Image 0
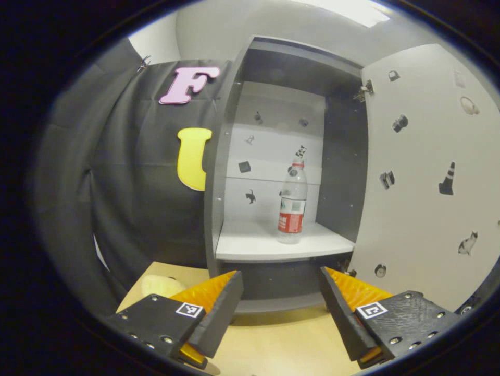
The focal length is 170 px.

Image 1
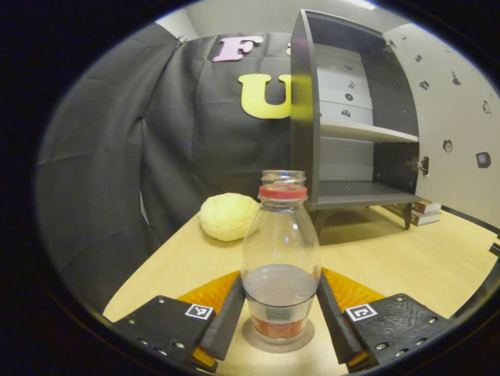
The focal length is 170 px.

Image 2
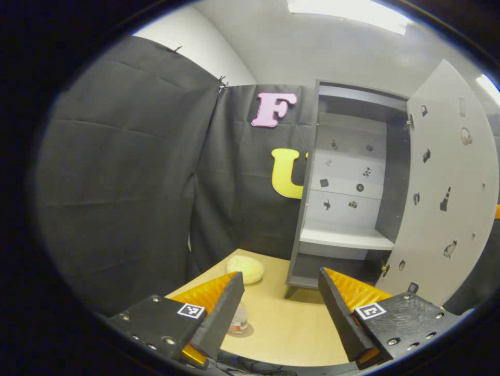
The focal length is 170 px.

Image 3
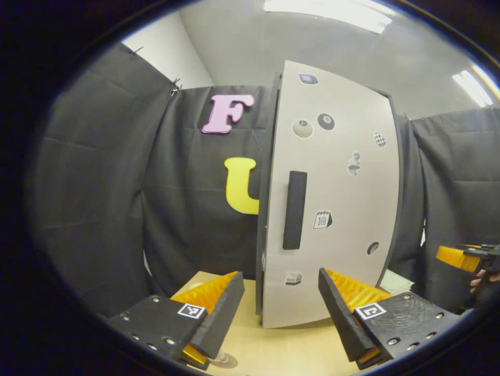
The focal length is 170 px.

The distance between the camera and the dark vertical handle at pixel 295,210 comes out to 0.34 m.
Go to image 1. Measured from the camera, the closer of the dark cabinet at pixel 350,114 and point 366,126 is point 366,126.
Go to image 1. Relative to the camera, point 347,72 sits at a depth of 0.49 m.
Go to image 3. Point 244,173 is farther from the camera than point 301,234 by 0.47 m.
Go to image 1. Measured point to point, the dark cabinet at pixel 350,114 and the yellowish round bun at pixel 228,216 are 0.64 m apart.
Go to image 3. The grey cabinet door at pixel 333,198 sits 0.36 m from the camera.
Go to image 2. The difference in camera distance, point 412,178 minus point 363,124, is -0.31 m.
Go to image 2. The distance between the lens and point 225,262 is 0.85 m.
